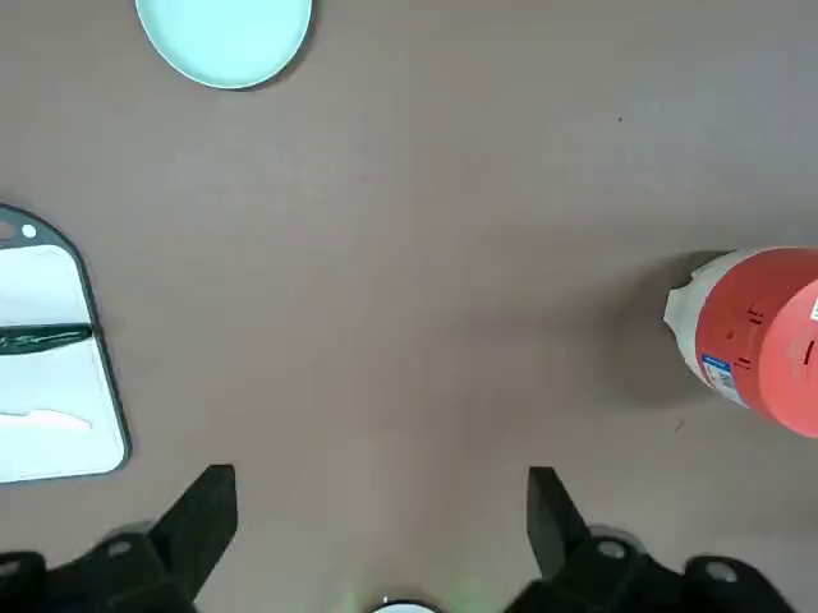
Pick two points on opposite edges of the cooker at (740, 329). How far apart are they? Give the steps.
True span ≈ 16.8 cm
Opposite edges: (740, 250), (740, 404)
Span in the image = 404 - 250 = 154 px
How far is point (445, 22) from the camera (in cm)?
54.3
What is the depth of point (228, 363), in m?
0.633
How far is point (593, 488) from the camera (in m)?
0.675
